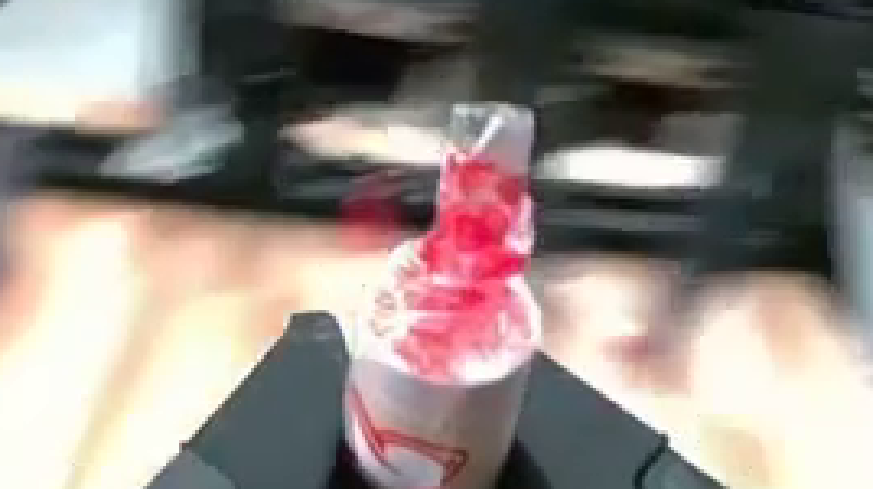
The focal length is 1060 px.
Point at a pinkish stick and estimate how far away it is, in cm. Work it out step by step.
Position in the image: (421, 392)
Opposite edges: (343, 399), (509, 446)
Size in pixels = sqrt((509 - 343)^2 + (446 - 399)^2) = 173 px
Actual size: about 1.2 cm
Depth = focal length * actual size / size in pixels = 1060 * 1.2 / 173 = 7.4 cm
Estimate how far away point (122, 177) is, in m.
0.685
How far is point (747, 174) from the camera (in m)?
0.223
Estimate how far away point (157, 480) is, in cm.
7.0
